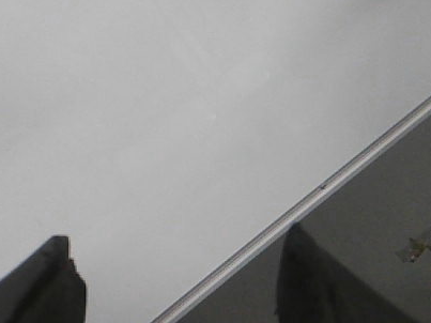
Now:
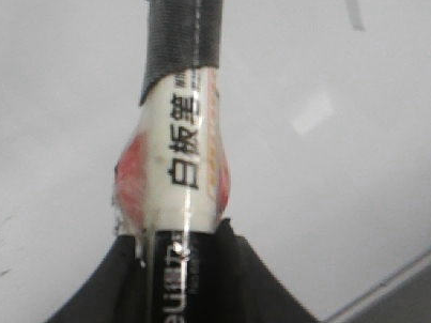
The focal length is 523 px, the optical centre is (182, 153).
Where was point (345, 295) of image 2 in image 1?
[289, 199]
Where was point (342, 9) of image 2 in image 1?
out of view
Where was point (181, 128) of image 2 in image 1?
moved
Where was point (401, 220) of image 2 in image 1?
[336, 118]
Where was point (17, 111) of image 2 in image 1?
out of view
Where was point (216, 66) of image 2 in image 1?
moved
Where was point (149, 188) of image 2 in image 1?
moved
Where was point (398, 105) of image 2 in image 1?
out of view
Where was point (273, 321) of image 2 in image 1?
on the gripper
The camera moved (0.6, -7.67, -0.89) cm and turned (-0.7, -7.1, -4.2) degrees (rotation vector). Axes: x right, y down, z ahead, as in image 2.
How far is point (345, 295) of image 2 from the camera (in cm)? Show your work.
Same point in image 1: (289, 199)
Lens distortion: small
Without the rotation = (289, 199) rotated by (0.7, 7.1, 4.2) degrees = (355, 204)
Shift in y = 204 - 295 = -91 px
Pixels from centre = 204 - 153 = 51 px
Depth = (focal length * move down - pixels from centre * move ahead) / shift = (523 * (-7.67) - 51 * (-0.89)) / (-91) = (-4011.41 - (-45.39)) / (-91) = -3966.02 / (-91) = 43.6 cm
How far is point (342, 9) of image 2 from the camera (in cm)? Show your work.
Same point in image 1: out of view, so can't triangulate
Estimated depth ≈ 32.3 cm
